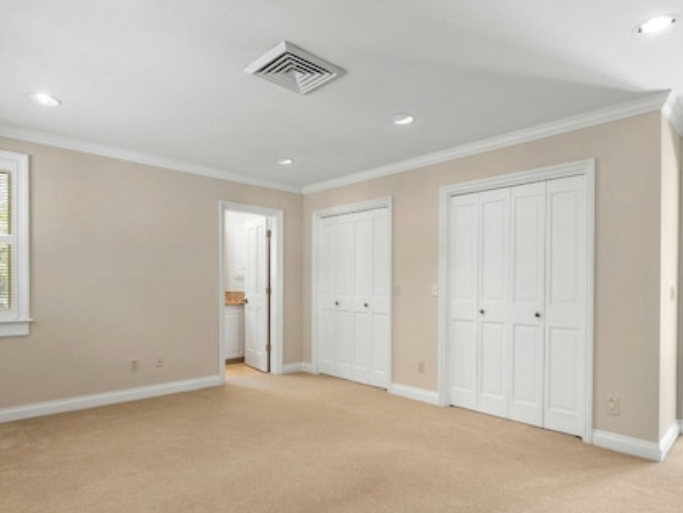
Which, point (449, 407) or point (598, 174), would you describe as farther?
point (449, 407)

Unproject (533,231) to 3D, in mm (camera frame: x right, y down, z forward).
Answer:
(1643, -203, 3802)

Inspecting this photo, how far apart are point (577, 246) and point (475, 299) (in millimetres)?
1033

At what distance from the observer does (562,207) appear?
11.9ft

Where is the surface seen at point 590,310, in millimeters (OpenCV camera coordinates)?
(1916, 418, 3355)

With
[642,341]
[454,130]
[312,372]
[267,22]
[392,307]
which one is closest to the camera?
[267,22]

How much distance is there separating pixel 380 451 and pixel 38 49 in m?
3.25

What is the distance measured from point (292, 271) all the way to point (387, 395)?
2.21 meters

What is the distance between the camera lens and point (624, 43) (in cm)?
245

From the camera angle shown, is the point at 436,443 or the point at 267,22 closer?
the point at 267,22

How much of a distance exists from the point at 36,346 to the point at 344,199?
3478mm

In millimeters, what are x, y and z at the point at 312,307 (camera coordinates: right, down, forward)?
(-379, 694, 6079)

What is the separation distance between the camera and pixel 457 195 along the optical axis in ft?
14.5

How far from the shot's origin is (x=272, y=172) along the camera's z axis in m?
5.48

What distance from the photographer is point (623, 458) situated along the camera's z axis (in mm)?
2983

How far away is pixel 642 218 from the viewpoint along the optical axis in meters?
3.15

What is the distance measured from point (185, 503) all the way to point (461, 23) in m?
2.89

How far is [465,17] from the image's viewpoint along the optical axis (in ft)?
7.41

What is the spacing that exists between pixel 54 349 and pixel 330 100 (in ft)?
10.9

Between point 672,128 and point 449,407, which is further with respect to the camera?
point 449,407

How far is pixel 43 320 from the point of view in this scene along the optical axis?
4177 mm

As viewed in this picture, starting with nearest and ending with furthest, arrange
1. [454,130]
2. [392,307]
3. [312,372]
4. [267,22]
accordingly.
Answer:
[267,22]
[454,130]
[392,307]
[312,372]

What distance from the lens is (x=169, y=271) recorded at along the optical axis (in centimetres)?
499
